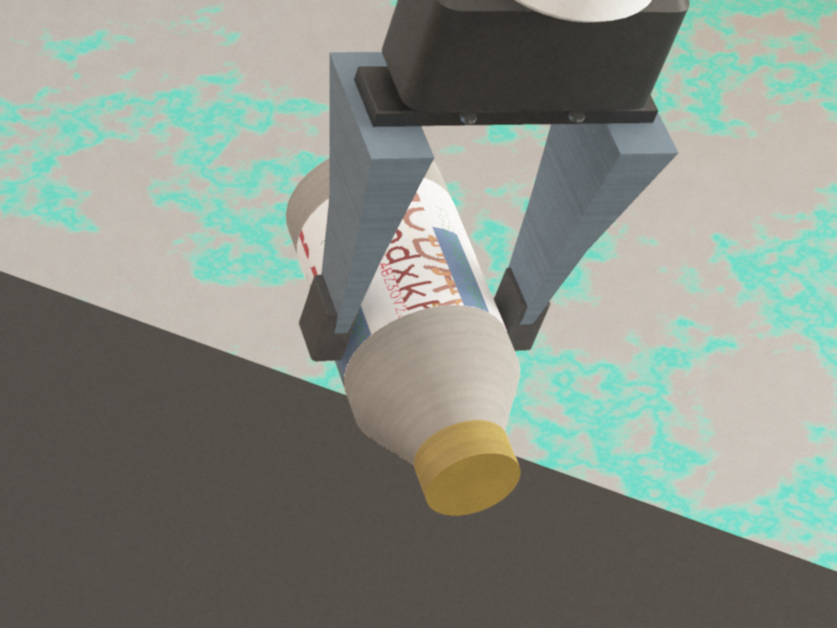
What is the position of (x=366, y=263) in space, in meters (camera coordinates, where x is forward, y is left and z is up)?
(0.717, 0.015, 0.015)

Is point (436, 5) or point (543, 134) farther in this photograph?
point (543, 134)

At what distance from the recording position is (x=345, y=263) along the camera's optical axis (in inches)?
28.42

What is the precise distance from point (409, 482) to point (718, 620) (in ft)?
0.499

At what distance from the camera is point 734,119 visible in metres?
2.391

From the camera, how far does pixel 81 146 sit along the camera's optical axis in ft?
7.730

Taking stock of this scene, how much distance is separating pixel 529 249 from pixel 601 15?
12.9 cm

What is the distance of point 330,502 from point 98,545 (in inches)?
4.00

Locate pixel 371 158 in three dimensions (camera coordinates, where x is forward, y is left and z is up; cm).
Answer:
(67.0, 1.3, 4.3)

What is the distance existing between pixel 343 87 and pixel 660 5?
0.092 meters

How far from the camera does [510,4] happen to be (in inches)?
25.68

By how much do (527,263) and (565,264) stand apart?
0.061 ft

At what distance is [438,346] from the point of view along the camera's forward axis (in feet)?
2.414

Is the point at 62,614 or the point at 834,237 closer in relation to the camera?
the point at 62,614

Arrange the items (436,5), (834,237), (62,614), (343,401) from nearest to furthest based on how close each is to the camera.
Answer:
(436,5)
(62,614)
(343,401)
(834,237)

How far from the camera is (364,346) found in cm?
74.6

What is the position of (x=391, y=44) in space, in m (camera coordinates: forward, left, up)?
(0.678, 0.008, 0.075)

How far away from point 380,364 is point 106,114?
1.701 m

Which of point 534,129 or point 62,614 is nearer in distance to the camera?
point 62,614

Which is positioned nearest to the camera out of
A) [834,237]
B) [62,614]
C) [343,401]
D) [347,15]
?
[62,614]

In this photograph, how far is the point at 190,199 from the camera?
7.511 feet

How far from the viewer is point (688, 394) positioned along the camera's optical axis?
81.50 inches

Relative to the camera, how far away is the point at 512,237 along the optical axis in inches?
88.28
